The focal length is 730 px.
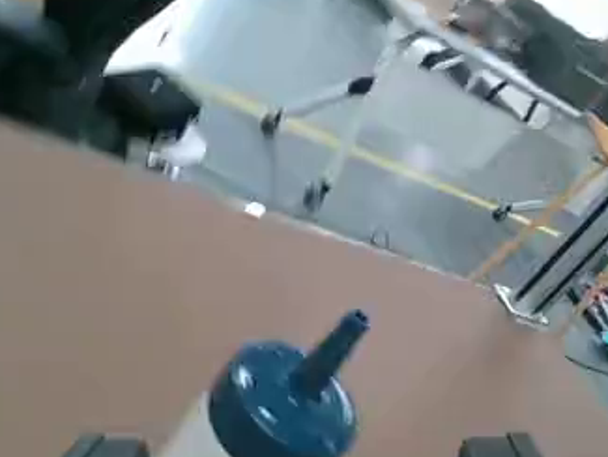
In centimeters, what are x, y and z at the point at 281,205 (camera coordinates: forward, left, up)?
(249.2, 7.2, 8.0)

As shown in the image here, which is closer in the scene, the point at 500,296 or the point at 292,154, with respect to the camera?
the point at 500,296

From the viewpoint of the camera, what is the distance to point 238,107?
9.609 feet

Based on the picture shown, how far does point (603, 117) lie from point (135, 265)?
104.98 inches

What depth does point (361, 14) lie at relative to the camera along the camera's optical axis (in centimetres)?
547.1

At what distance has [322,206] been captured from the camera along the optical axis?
2617mm

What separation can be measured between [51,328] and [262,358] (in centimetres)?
22.2

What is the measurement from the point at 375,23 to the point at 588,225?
493.1 centimetres

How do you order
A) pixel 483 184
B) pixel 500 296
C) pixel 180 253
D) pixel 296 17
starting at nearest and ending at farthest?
pixel 180 253 < pixel 500 296 < pixel 483 184 < pixel 296 17

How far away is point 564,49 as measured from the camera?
2.495 meters

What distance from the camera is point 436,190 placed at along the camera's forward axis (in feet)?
11.317

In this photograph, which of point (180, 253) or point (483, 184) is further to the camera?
point (483, 184)

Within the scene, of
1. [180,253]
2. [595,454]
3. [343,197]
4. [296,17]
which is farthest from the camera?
[296,17]

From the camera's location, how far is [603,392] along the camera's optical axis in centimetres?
264.4

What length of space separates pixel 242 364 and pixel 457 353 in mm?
471

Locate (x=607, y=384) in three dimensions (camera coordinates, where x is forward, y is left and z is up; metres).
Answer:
(2.701, -1.164, -0.600)

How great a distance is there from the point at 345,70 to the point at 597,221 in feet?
11.171

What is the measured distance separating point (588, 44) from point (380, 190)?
100.7 centimetres

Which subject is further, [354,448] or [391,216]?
[391,216]

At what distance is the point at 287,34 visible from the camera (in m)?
3.980

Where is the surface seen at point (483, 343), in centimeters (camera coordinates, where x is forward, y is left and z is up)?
(74.1, -18.7, -11.9)

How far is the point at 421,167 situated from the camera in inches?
140.30

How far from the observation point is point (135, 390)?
0.444 meters
